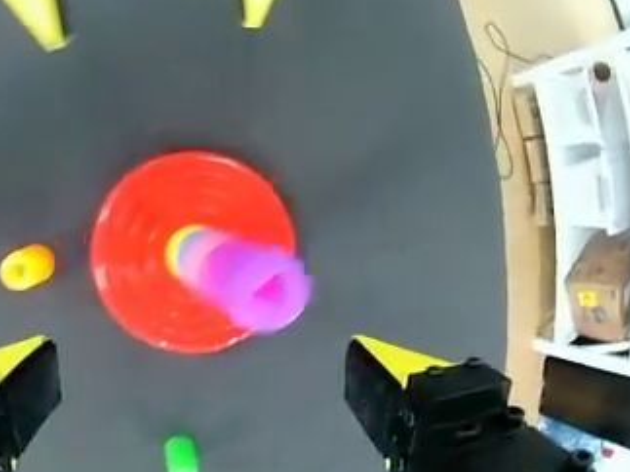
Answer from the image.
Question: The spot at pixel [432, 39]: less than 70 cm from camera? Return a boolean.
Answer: true

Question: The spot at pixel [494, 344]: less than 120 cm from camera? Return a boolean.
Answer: true

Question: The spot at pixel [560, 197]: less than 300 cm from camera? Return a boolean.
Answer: true

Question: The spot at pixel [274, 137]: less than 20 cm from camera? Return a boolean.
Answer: false

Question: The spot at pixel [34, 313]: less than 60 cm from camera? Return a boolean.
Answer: true

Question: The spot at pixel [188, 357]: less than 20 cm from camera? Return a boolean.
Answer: false

